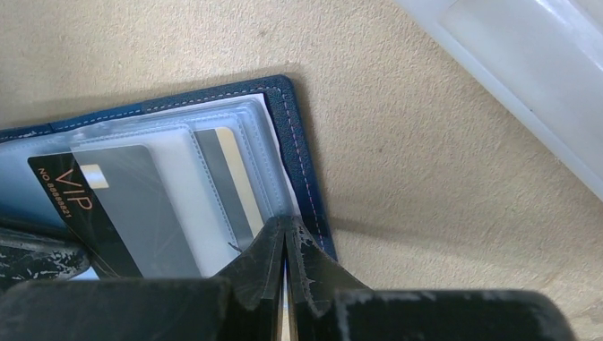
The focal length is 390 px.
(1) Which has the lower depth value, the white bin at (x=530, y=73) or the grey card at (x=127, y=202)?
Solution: the white bin
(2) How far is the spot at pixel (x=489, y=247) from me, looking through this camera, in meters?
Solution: 0.142 meters
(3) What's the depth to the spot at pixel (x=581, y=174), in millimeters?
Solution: 93 millimeters
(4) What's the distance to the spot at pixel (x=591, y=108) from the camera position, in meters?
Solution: 0.078 meters
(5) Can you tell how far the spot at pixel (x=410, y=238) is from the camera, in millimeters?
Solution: 149 millimeters
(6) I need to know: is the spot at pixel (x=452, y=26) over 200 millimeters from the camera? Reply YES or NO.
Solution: NO
